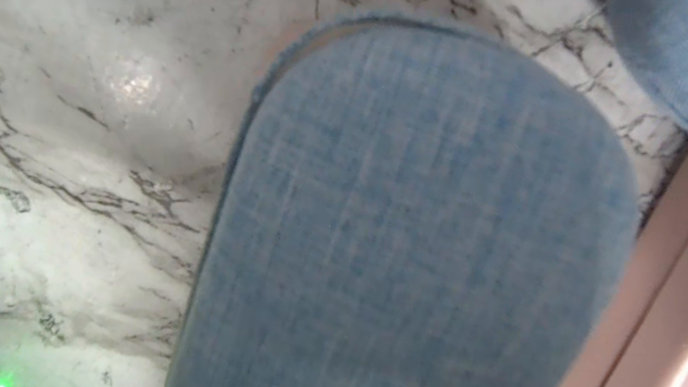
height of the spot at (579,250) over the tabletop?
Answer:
63 millimeters
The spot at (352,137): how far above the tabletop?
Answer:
60 millimeters
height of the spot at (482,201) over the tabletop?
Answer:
62 millimeters
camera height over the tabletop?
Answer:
115 millimeters
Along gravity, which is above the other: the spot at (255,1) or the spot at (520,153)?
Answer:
the spot at (520,153)
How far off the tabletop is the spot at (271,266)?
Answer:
62 millimeters
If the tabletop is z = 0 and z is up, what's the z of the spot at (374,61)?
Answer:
58 millimeters
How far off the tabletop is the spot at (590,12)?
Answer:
0 millimeters
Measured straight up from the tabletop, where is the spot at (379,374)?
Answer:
66 millimeters
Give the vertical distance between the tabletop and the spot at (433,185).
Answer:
61 millimeters
